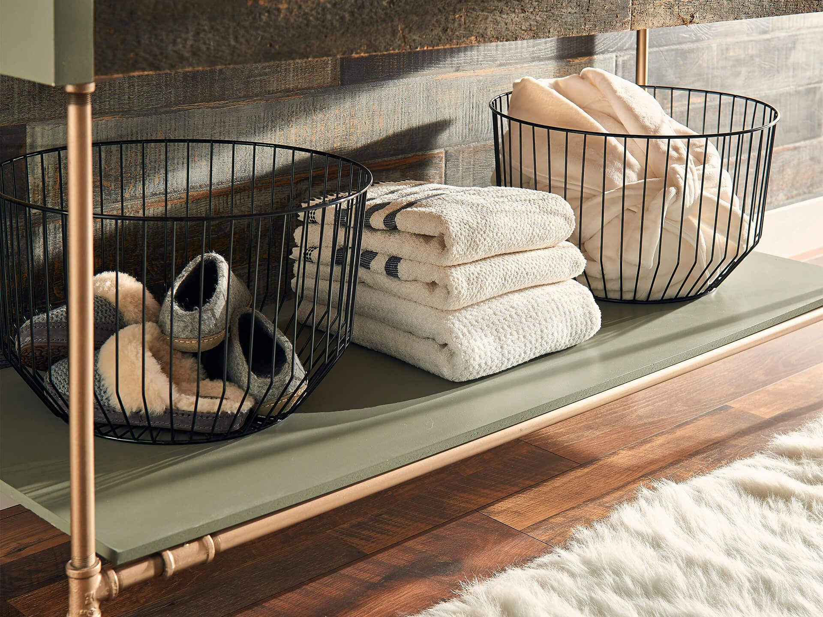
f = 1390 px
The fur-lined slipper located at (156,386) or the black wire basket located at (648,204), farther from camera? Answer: black wire basket
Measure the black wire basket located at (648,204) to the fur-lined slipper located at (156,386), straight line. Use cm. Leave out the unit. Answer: 73.6
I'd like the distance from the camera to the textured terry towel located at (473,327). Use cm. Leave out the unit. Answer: 164.2
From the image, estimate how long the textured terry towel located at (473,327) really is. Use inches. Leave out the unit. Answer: 14.4
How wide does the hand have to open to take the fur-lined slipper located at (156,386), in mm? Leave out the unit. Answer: 96
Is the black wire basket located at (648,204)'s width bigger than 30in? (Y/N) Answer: N.
